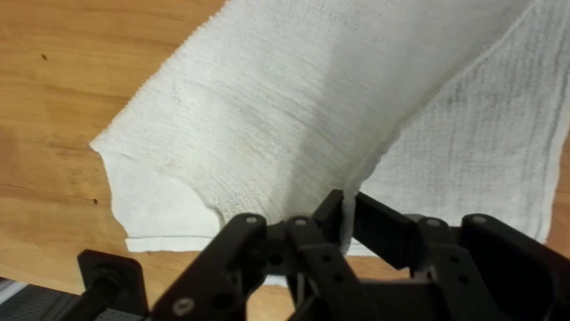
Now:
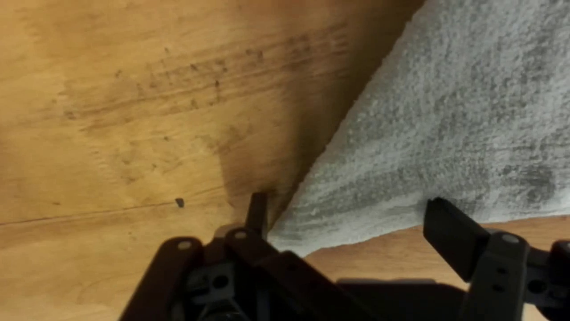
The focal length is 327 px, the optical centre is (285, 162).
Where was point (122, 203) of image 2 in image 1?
[65, 192]
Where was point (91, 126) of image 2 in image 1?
[61, 153]
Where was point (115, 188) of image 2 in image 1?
[64, 184]
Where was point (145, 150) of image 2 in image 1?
[84, 172]
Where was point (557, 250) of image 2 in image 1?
on the gripper
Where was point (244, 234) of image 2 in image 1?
on the gripper
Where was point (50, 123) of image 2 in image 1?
[42, 145]
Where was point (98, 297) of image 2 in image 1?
[36, 240]
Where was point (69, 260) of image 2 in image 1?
[27, 213]
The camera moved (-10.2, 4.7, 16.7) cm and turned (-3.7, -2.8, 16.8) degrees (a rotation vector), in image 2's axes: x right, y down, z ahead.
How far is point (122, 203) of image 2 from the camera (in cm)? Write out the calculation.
In image 1: (65, 192)
Lens distortion: small
Without the rotation = (65, 192) rotated by (3.7, 2.8, -16.8) degrees = (103, 228)
Shift in y = 228 - 203 = 25 px
Pixels from centre = 228 - 162 = 66 px
Depth = (focal length * move down - pixels from centre * move ahead) / shift = (327 * 4.7 - 66 * 16.7) / 25 = (1536.9 - 1102.2) / 25 = 434.7 / 25 = 17.4 cm
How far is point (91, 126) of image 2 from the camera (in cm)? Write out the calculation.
In image 1: (61, 153)
Lens distortion: small
Without the rotation = (61, 153) rotated by (3.7, 2.8, -16.8) degrees = (88, 194)
Shift in y = 194 - 126 = 68 px
Pixels from centre = 194 - 162 = 32 px
Depth = (focal length * move down - pixels from centre * move ahead) / shift = (327 * 4.7 - 32 * 16.7) / 68 = (1536.9 - 534.4) / 68 = 1002.5 / 68 = 14.7 cm
